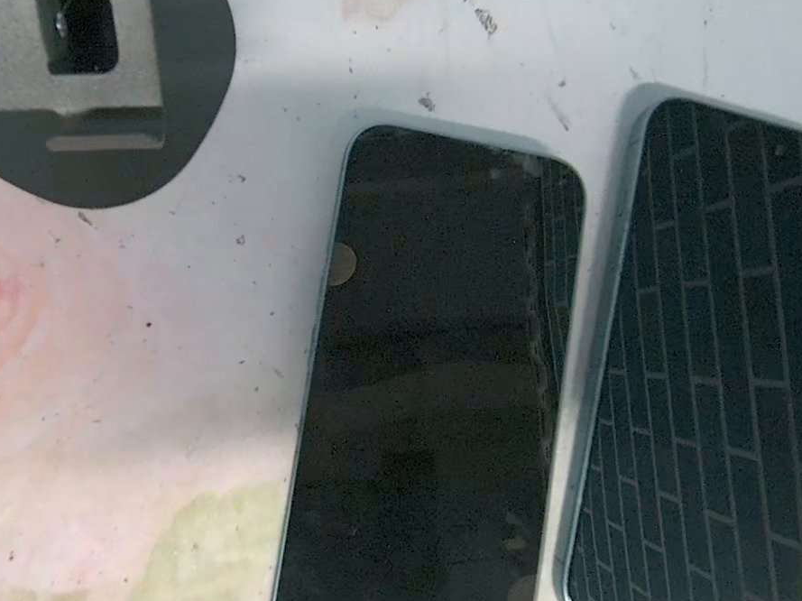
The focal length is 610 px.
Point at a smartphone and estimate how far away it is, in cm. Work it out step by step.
Position in the image: (425, 448)
Opposite edges: (306, 404), (553, 442)
Span in pixels = √((553 - 306)² + (442 - 404)²) = 250 px
Actual span ≈ 6.9 cm
Distance = focal length · actual span / span in pixels = 610 · 6.9 / 250 = 16.8 cm
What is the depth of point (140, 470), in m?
0.167
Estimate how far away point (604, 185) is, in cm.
18.9
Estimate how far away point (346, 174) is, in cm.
17.2
